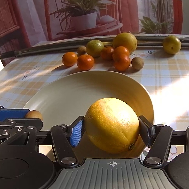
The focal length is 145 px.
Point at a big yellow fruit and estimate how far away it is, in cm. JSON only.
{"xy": [112, 124], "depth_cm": 11.1}
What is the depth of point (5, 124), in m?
0.119
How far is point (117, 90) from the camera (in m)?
0.233
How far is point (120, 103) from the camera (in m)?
0.129
